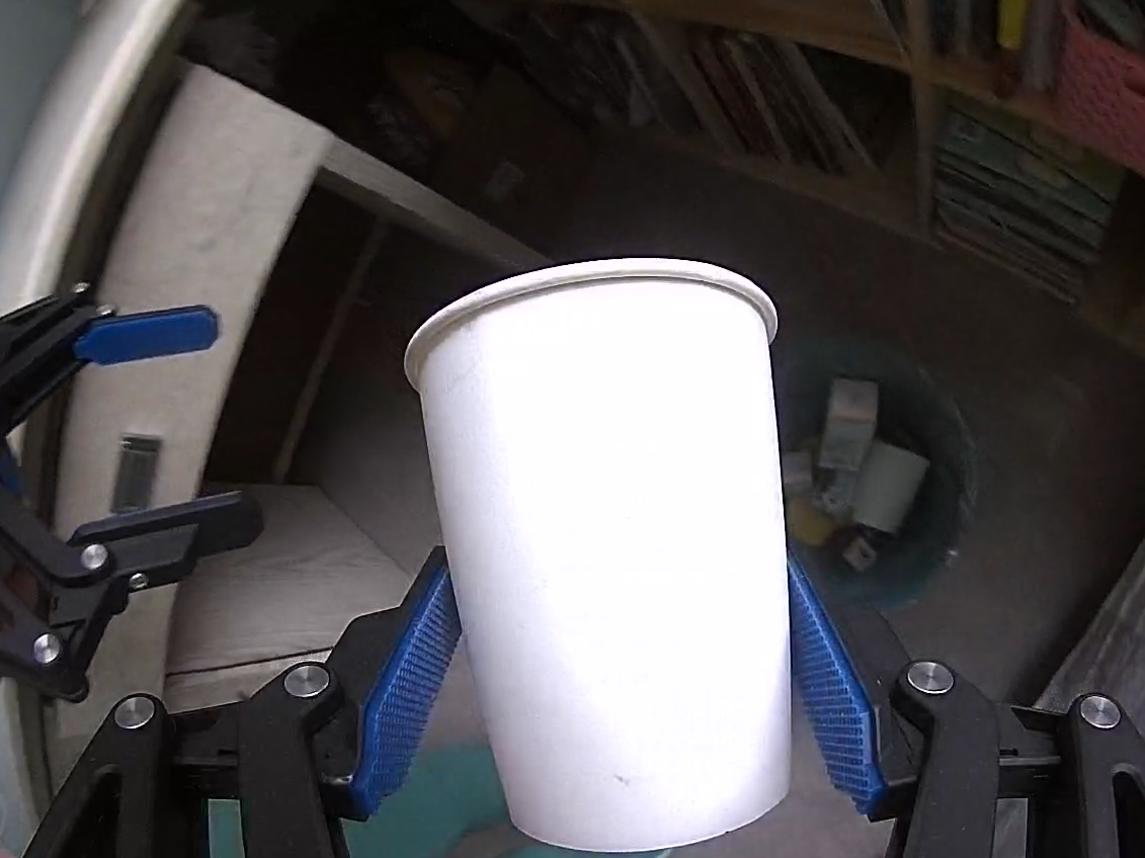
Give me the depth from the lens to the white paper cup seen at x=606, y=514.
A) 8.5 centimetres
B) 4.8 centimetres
A
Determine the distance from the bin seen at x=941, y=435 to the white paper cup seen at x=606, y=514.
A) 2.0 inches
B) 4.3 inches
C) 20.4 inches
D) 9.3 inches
C
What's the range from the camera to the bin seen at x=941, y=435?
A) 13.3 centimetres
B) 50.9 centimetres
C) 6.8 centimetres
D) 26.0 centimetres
B
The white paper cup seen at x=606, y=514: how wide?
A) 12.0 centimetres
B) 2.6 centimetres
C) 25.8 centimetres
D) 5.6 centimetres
D
